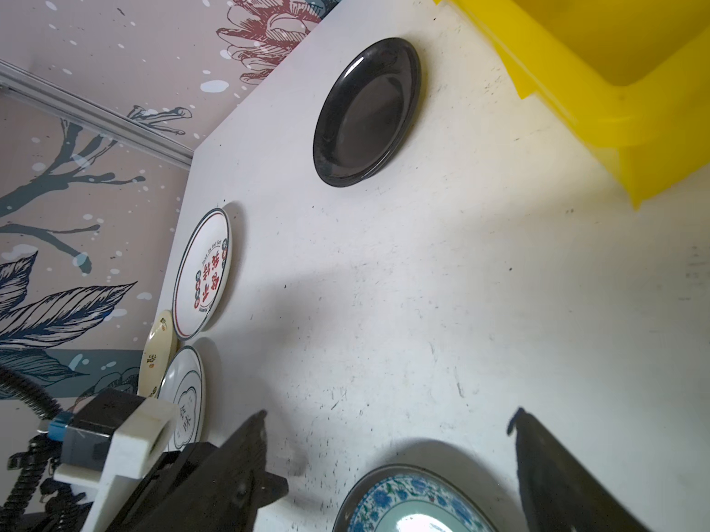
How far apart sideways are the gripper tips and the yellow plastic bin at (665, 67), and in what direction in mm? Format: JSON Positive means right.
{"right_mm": 75}
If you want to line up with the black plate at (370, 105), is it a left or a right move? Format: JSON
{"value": "left"}
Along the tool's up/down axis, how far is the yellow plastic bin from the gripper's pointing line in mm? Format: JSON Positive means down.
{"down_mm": -92}
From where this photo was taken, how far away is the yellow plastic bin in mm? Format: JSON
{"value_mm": 83}
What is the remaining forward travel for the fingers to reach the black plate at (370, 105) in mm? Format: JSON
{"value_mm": 297}
